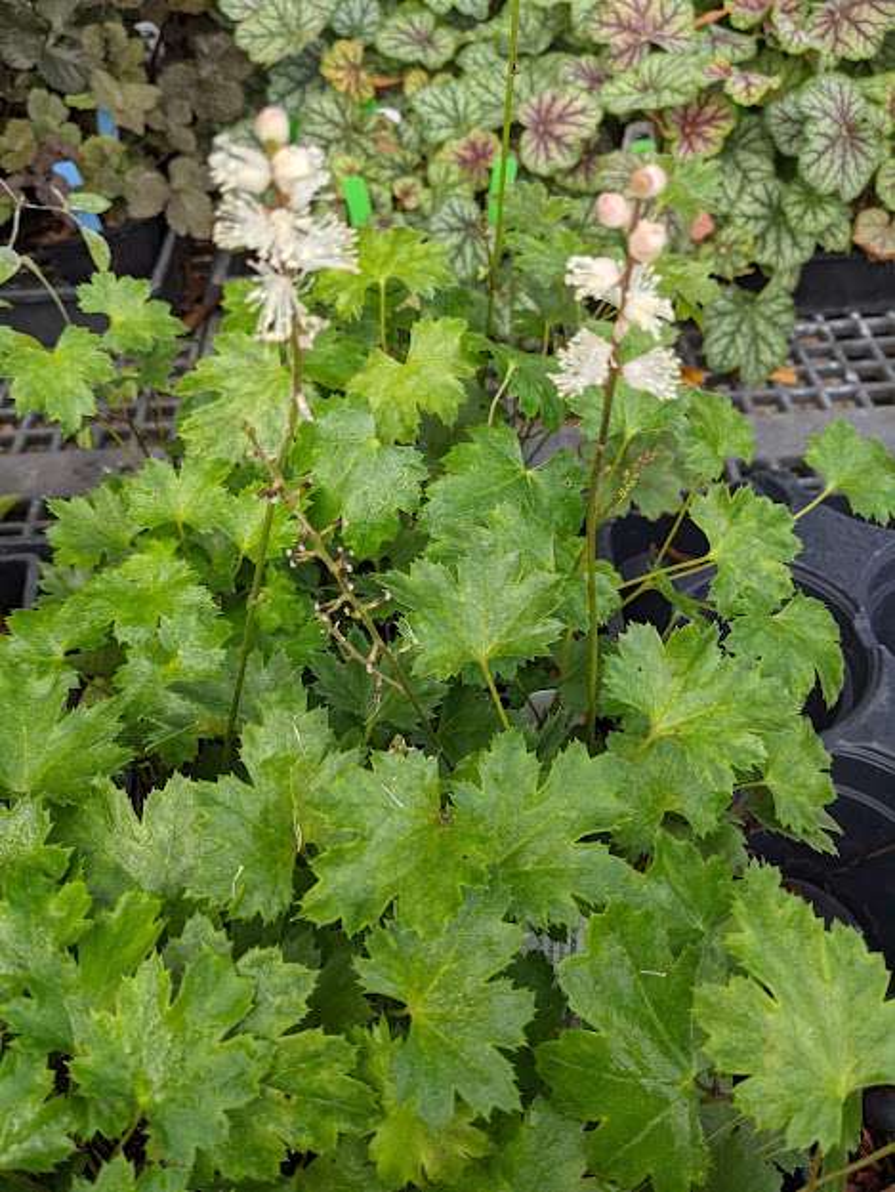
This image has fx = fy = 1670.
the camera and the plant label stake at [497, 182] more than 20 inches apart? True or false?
true

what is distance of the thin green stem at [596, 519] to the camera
22.7 inches

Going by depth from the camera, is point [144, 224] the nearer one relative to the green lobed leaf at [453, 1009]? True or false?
false

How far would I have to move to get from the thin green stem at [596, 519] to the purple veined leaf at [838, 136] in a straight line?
23.5 inches

